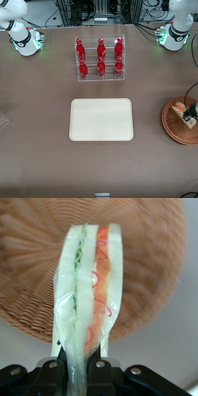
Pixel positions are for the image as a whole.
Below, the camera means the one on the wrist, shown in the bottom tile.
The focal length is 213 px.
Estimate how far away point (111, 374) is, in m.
0.109
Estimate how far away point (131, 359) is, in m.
0.371
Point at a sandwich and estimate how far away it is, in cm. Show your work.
Pixel: (88, 293)
Opposite edges: (53, 314), (117, 316)
Span in the image = √((117 - 53)² + (316 - 314)²) = 64 px
Physical span ≈ 4.2 cm
Depth = focal length × physical span / span in the image = 213 × 4.2 / 64 = 14.0 cm
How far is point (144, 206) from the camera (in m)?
0.272
